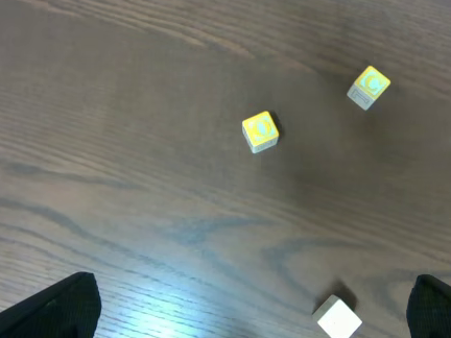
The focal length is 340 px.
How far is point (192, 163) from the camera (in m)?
0.371
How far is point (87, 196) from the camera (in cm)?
36.1
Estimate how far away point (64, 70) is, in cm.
39.2
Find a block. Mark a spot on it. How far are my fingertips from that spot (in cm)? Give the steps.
Where the fingertips would meet: at (248, 292), depth ≈ 9.5 cm
Block: at (335, 317), depth ≈ 31.2 cm
Ahead = object depth − fingertip depth = 31.2 − 9.5 = 21.7 cm
Right of the fingertips ≈ 7.9 cm
Down from the fingertips ≈ 10.0 cm
Total distance = √(ahead² + right² + down²) = √(21.7² + 7.9² + 10.0²) = 25.2 cm
